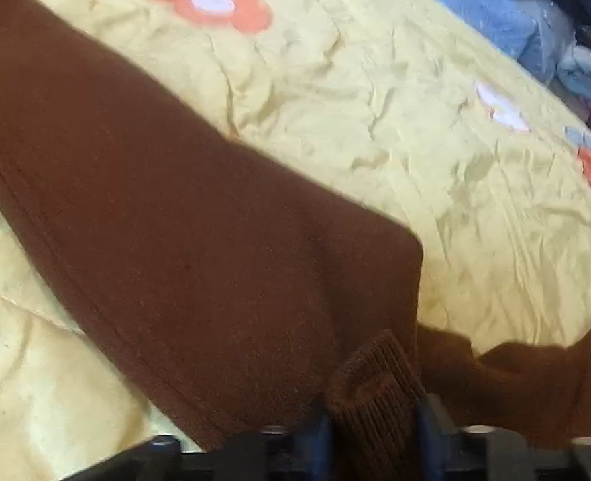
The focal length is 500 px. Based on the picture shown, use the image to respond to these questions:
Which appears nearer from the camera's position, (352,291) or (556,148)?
(352,291)

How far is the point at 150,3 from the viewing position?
0.919ft

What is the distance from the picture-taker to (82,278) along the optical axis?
0.510 feet

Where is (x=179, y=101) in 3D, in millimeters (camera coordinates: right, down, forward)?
(-56, -65, 227)

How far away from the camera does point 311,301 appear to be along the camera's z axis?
18.1 centimetres

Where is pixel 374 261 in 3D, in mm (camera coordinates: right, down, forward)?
(31, 8, 198)

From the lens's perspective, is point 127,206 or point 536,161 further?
point 536,161

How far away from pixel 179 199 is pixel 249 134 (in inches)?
2.53

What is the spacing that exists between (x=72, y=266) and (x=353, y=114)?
0.19m

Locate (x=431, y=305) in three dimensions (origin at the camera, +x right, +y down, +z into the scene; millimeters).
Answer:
(60, 29, 217)

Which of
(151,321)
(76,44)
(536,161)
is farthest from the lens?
(536,161)

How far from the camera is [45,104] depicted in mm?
192

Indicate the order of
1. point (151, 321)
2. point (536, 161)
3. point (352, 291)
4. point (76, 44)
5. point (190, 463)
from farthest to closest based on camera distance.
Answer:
point (536, 161) → point (76, 44) → point (352, 291) → point (151, 321) → point (190, 463)

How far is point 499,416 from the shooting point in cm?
17.2

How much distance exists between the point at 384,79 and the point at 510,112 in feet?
0.45

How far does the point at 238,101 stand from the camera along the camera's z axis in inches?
9.91

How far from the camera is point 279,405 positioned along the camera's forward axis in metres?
0.15

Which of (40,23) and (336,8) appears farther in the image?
(336,8)

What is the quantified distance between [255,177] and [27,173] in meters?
0.09

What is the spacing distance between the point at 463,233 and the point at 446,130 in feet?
0.31

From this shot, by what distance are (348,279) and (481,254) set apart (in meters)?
0.10

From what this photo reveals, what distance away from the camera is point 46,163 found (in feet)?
0.58

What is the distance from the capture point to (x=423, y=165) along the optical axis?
28.3 centimetres
